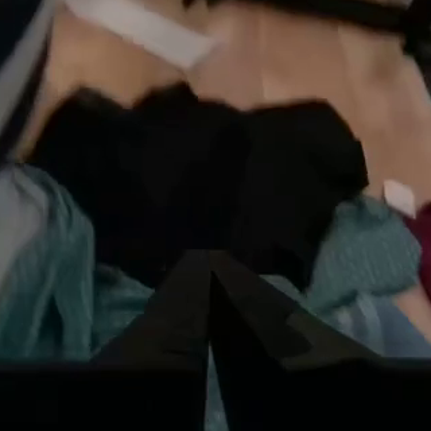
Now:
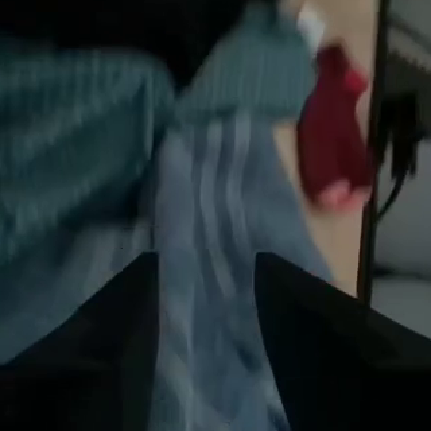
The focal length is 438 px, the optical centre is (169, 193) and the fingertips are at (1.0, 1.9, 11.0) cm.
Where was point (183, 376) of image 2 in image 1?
out of view
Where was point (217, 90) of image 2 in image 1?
[334, 283]
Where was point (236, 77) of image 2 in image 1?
[346, 267]
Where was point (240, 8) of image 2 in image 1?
[330, 214]
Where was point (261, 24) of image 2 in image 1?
[353, 215]
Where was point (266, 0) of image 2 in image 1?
[350, 200]
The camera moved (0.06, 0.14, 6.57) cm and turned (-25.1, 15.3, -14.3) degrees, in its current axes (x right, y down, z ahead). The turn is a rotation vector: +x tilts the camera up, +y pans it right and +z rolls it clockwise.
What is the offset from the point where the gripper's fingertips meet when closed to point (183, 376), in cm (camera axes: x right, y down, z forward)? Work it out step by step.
In image 1: out of view, so can't triangulate
Depth by eye ≈ 19.4 cm
Right of the camera = (x − centre x) × depth / focal length = (183 − 169) × 19.4 / 438 = 0.6 cm
Down from the camera = (y − centre y) × depth / focal length = (376 − 193) × 19.4 / 438 = 8.1 cm
From the fingertips = (right, down, depth) − fingertips = (0.6, 8.1, 19.4) − (1.0, 1.9, 11.0) = (-0.4, 6.2, 8.4) cm
Between the fingers? no
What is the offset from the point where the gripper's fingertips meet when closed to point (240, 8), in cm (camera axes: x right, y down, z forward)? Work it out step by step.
In image 1: (330, 214)
Lens distortion: small
Corrected for the turn = (330, 214) rotated by (25.1, -15.3, 14.3) degrees = (226, 45)
Parallax in y = 45 − 8 = 37 px
Pixels from centre = 45 − 193 = -148 px
Depth = (focal length × move down − pixels from centre × move ahead) / parallax = (438 × 0.14 − (-148) × 6.57) / 37 = (61.32 − (-972.36)) / 37 = 1033.68 / 37 = 27.9 cm
Right of the camera = (x − centre x) × depth / focal length = (240 − 169) × 27.9 / 438 = 4.5 cm
Down from the camera = (y − centre y) × depth / focal length = (8 − 193) × 27.9 / 438 = -11.8 cm
From the fingertips = (right, down, depth) − fingertips = (4.5, -11.8, 27.9) − (1.0, 1.9, 11.0) = (3.5, -13.7, 16.9) cm
Between the fingers? no
